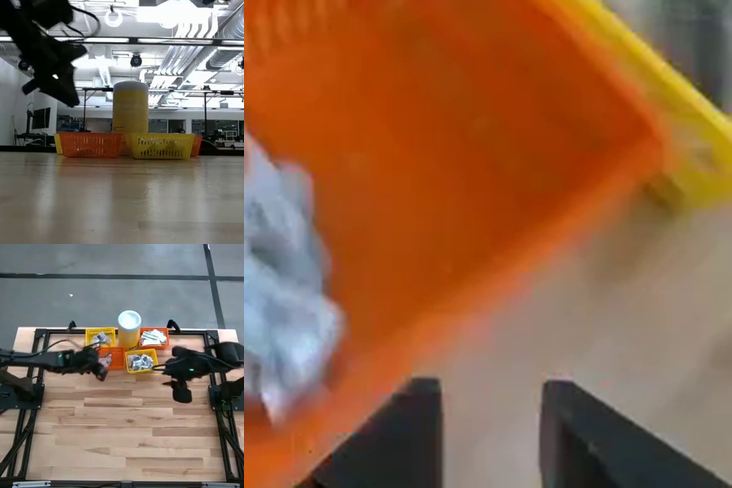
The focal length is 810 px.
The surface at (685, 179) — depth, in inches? ~9.7 inches.
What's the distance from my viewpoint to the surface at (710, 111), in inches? ~8.3 inches.
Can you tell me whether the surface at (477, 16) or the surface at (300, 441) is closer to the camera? The surface at (300, 441).
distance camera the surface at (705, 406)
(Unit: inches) ~9.7 inches.
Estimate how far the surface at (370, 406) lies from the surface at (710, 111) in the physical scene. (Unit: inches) ~4.5 inches.
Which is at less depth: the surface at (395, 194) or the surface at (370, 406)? The surface at (370, 406).
